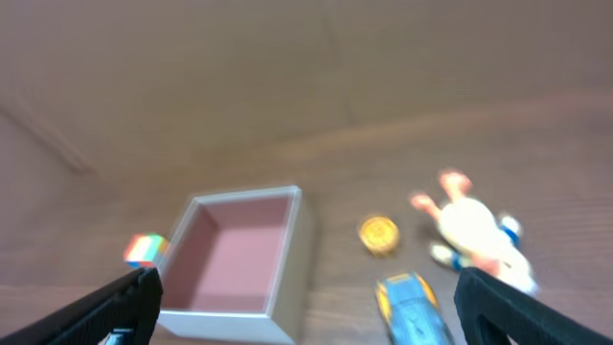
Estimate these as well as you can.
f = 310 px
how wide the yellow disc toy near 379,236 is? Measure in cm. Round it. 5 cm
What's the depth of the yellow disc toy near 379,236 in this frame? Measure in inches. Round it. 17 in
